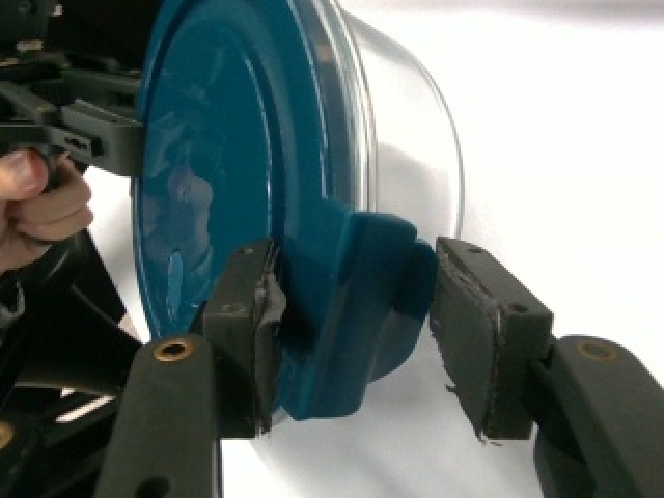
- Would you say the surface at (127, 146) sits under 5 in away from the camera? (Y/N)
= N
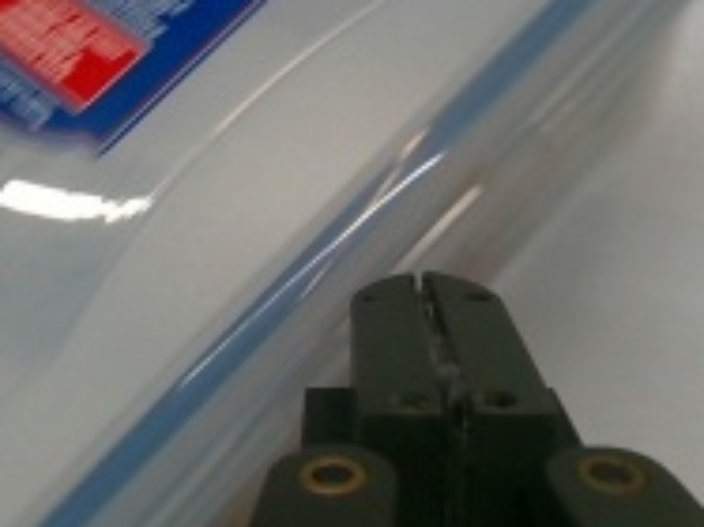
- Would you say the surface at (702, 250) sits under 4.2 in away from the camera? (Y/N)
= N
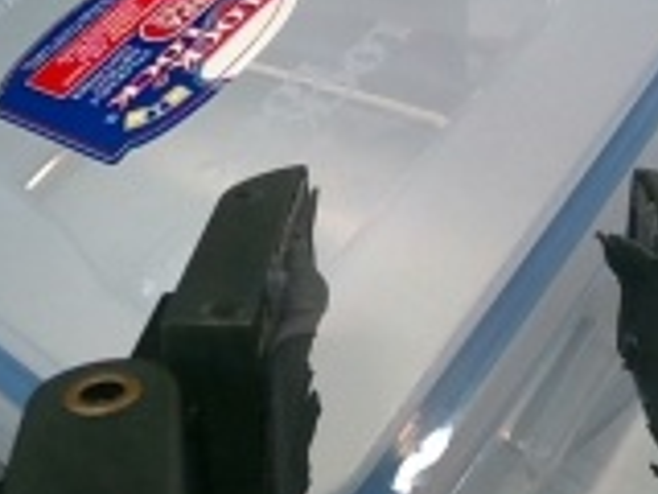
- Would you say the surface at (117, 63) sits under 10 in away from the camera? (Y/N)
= Y
